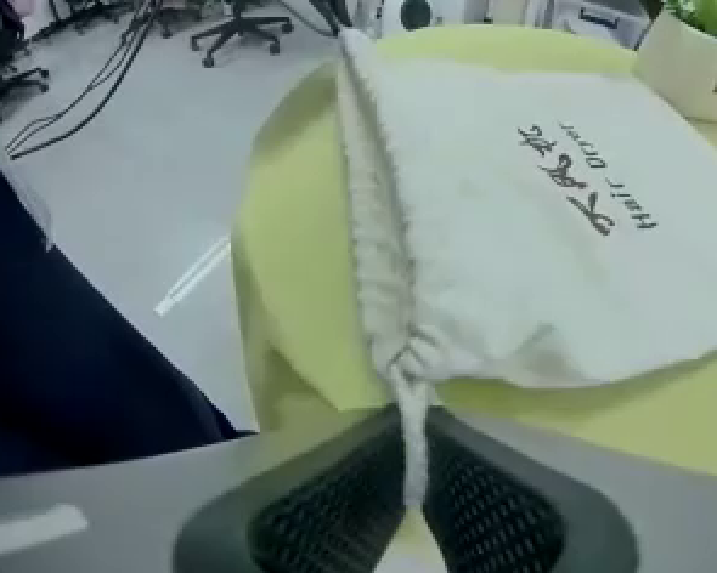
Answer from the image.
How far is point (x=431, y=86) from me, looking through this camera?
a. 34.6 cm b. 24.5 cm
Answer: b. 24.5 cm
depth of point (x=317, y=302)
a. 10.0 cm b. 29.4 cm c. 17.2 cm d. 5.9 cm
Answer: c. 17.2 cm
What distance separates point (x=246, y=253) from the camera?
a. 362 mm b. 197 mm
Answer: b. 197 mm
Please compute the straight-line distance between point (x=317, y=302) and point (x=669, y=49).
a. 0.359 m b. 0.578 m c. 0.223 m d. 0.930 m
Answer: a. 0.359 m
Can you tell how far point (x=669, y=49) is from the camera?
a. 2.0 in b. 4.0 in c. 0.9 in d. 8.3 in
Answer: d. 8.3 in
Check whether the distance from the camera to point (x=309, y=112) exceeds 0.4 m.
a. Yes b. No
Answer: b. No
